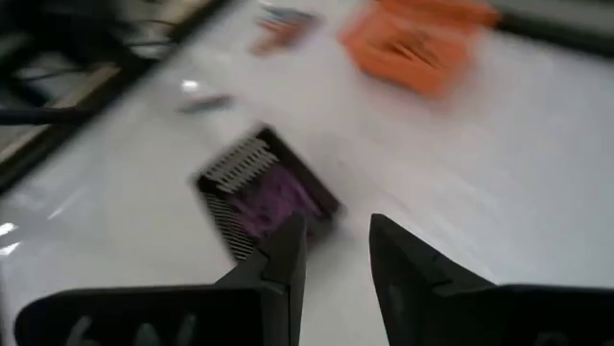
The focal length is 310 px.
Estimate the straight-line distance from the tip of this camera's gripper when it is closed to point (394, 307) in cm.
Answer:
3.4

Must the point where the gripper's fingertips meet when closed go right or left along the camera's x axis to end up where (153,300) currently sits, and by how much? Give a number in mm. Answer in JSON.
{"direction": "left", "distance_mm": 29}

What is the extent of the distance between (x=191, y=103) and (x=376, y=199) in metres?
0.365

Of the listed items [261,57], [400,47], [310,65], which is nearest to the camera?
[400,47]

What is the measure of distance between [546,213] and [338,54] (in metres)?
0.339

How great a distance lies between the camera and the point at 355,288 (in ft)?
0.977

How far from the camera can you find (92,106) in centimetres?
58.5

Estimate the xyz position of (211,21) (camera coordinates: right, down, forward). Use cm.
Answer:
(-20.6, -32.2, 65.2)

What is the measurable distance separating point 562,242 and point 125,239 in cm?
49.6

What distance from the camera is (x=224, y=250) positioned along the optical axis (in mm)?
366

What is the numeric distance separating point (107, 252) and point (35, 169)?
1.007ft

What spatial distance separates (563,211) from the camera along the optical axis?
10.79 inches

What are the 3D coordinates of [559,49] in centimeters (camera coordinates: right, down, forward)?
(29.2, -14.5, 35.8)

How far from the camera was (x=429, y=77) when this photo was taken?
0.342 metres

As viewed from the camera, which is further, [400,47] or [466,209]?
[400,47]

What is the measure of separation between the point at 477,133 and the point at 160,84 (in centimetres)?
54.8

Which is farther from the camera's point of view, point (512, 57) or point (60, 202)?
point (60, 202)

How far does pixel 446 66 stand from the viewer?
0.327 m

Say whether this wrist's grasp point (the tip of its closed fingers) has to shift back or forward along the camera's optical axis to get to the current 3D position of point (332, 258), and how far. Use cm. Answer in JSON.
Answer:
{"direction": "forward", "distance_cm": 21.1}

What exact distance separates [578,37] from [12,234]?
0.839 meters

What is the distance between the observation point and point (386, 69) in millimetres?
387

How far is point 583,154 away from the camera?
293 millimetres

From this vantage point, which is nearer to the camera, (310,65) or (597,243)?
(597,243)

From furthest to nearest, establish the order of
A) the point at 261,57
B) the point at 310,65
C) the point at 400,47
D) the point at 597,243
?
the point at 261,57 > the point at 310,65 > the point at 400,47 > the point at 597,243

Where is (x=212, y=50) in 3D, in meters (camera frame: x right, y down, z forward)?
(-0.185, -0.237, 0.593)

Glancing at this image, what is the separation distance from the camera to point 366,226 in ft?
1.070

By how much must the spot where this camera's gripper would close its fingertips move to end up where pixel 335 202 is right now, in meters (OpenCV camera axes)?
(0.014, 0.007, 0.179)
